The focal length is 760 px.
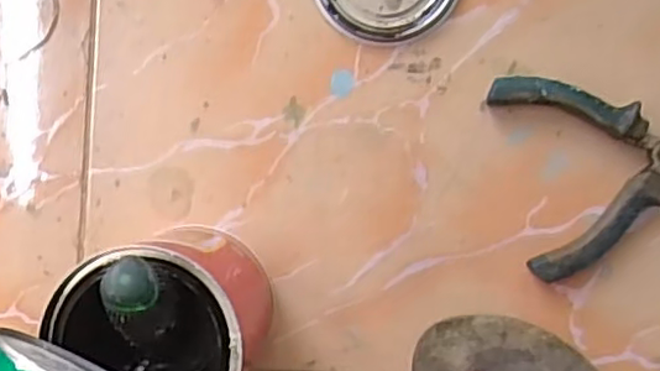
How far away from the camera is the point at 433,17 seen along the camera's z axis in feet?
1.613

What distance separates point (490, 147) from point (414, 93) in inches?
2.35

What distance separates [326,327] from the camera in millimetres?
502

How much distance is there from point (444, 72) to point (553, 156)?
0.087 meters

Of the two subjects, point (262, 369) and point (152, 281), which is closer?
point (152, 281)

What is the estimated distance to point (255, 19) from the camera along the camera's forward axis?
500 millimetres

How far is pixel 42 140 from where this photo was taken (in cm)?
51.1

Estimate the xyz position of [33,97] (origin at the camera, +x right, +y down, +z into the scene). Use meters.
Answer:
(-0.203, -0.061, 0.510)

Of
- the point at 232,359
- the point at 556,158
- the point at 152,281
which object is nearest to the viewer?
the point at 152,281

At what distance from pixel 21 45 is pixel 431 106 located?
0.925ft

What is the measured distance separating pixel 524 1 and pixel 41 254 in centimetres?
36.3

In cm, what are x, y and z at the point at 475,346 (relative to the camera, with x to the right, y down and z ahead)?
(9.0, 10.0, 48.2)

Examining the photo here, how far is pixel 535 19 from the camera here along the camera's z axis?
0.491m

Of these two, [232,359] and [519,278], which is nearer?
[232,359]

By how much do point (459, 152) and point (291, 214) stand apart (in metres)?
0.117

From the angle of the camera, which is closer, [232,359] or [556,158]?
[232,359]

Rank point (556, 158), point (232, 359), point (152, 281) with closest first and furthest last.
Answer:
point (152, 281) < point (232, 359) < point (556, 158)

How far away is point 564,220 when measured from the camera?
488mm

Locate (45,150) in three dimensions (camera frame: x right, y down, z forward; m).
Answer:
(-0.195, -0.024, 0.512)

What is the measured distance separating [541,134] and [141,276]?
27.5 centimetres

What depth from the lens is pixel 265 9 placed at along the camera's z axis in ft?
1.637

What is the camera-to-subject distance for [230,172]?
50.3 cm

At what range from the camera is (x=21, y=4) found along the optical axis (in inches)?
19.94
